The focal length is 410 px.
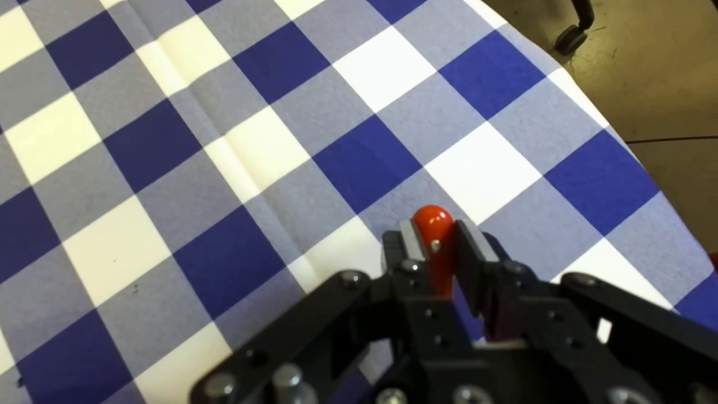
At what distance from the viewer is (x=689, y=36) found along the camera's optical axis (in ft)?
3.692

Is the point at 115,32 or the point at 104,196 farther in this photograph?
the point at 115,32

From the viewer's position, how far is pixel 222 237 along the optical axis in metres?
0.212

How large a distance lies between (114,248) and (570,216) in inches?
9.16

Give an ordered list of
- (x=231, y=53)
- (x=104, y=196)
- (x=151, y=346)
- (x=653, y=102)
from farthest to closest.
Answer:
(x=653, y=102) → (x=231, y=53) → (x=104, y=196) → (x=151, y=346)

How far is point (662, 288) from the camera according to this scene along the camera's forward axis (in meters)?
0.193

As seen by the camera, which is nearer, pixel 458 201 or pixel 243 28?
pixel 458 201

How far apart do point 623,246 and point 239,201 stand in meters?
0.194

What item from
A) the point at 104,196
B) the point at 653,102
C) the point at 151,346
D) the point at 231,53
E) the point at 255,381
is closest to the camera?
the point at 255,381

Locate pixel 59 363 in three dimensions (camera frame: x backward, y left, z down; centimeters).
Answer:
(-19.7, 14.3, 7.7)

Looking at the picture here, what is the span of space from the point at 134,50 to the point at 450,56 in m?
0.190

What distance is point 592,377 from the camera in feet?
0.252

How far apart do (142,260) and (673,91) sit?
4.285ft

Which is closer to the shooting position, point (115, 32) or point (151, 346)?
point (151, 346)

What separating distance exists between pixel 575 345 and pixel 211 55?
240mm

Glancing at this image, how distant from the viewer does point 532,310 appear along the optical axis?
100 mm

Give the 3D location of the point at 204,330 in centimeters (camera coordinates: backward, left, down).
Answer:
(-19.8, 7.4, 6.2)

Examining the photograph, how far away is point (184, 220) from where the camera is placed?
21.6 centimetres

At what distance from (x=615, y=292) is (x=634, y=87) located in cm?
120.4

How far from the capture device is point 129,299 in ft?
0.671

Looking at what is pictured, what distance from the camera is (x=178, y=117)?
23.6 cm

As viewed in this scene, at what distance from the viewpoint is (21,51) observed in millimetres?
256

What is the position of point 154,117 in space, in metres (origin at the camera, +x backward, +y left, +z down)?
(-0.236, 0.117, -0.048)
